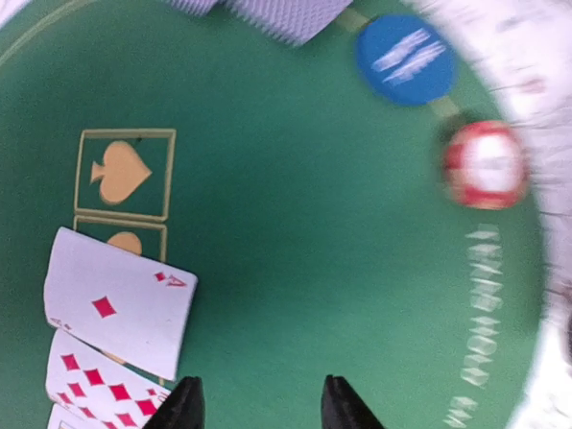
from the camera's view, the card is, relative to the red chip, on the left.
Vertical direction of the red chip from the card in the frame: up
